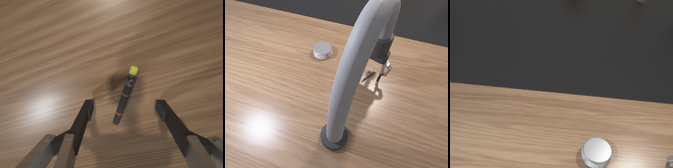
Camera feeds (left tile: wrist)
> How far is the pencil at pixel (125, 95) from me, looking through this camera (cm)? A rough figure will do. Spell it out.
thirteen centimetres
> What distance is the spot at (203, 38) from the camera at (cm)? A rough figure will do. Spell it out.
twelve centimetres
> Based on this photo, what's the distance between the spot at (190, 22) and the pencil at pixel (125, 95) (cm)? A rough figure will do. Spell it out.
nine centimetres
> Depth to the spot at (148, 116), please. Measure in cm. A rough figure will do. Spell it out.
fifteen centimetres
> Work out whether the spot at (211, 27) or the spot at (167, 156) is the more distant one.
the spot at (167, 156)
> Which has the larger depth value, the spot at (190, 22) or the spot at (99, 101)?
the spot at (99, 101)
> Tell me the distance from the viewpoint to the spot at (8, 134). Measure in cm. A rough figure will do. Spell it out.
seventeen centimetres
